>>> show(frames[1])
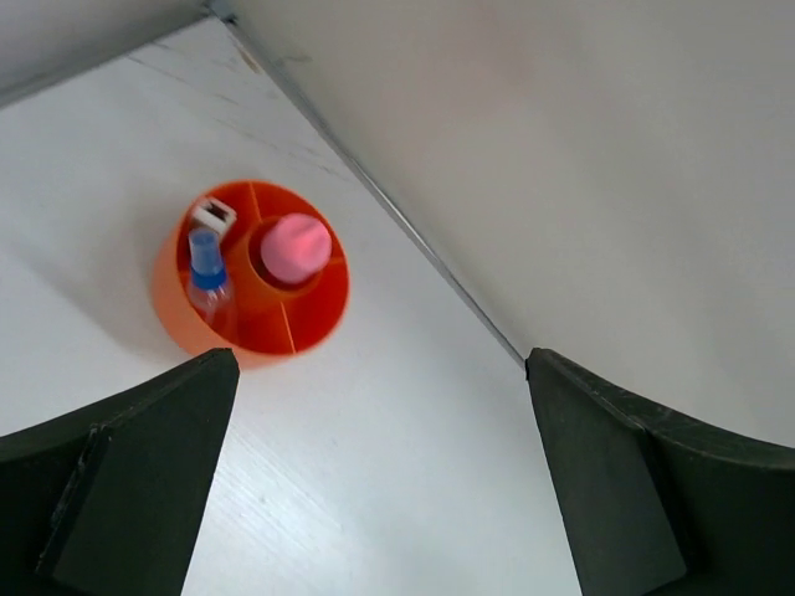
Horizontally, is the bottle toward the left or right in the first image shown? left
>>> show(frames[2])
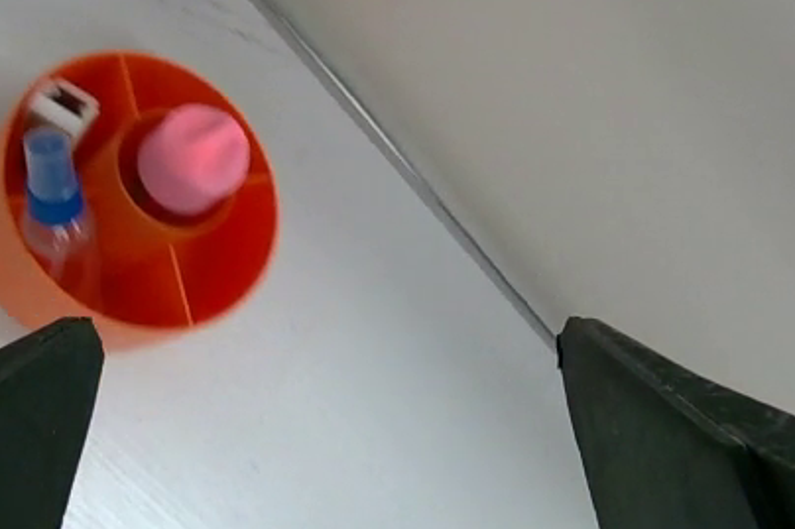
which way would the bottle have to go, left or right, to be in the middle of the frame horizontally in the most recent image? right
